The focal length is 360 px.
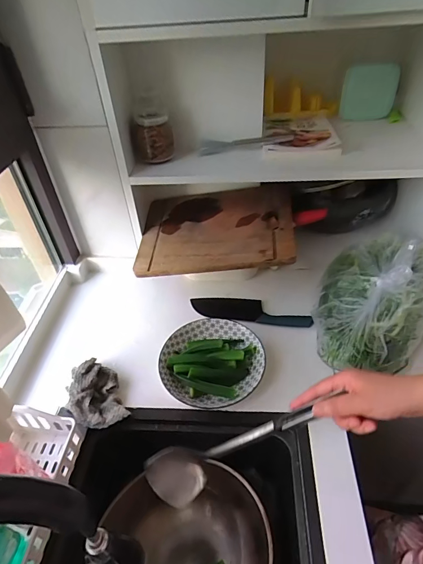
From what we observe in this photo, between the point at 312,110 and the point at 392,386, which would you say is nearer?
the point at 392,386

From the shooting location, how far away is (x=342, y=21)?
0.58 m

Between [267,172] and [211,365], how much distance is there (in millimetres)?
414

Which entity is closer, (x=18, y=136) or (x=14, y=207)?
(x=18, y=136)

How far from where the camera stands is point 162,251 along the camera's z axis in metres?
0.84

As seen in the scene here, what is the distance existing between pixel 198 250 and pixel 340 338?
35.4 centimetres

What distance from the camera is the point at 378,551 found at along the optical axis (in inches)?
23.10

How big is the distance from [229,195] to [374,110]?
19.22 inches

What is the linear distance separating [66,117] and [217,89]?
30.2cm

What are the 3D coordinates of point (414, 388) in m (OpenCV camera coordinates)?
(0.240, 0.127, 0.429)

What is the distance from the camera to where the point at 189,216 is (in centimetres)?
90.3

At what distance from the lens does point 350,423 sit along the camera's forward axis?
461 mm

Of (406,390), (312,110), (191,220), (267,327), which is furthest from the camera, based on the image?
(312,110)

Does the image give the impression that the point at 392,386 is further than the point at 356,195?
No

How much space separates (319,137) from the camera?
88.6 cm

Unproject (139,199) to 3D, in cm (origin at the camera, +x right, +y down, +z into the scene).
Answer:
(-19.0, -21.7, 96.0)

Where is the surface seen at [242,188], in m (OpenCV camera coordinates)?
(0.082, -0.249, 0.968)

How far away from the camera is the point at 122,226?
885 mm

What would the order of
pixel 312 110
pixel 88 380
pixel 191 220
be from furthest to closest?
1. pixel 312 110
2. pixel 191 220
3. pixel 88 380

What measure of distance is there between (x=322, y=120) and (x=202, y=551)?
101.5 centimetres

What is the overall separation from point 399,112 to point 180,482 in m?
1.10

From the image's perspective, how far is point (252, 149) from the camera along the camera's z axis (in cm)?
85.0

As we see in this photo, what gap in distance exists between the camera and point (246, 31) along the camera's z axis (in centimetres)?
60.4
